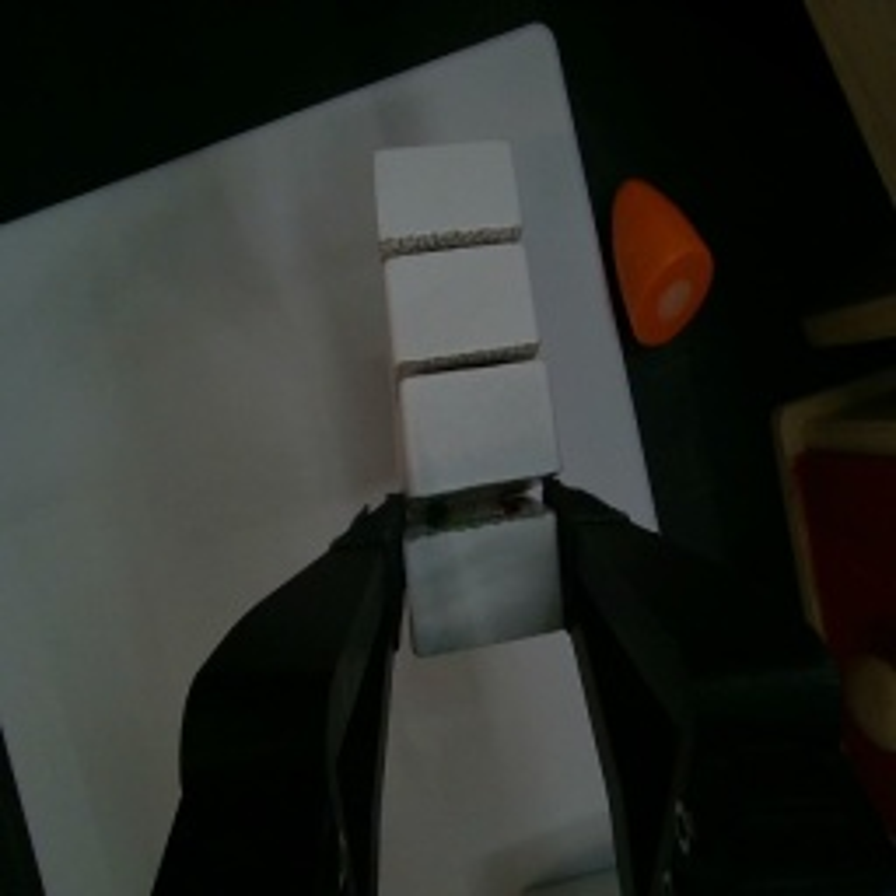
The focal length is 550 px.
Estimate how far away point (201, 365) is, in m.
0.184
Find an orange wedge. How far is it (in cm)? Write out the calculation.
Position in the image: (663, 246)
Opposite edges: (613, 266), (707, 254)
Span in the image = sqrt((707 - 613)**2 + (266 - 254)**2) = 95 px
Physical span ~ 3.0 cm
Depth = focal length * physical span / span in the image = 550 * 3.0 / 95 = 17.4 cm
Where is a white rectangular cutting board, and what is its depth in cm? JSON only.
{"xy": [211, 421], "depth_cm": 18.4}
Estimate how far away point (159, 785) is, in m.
0.183
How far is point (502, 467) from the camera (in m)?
0.111
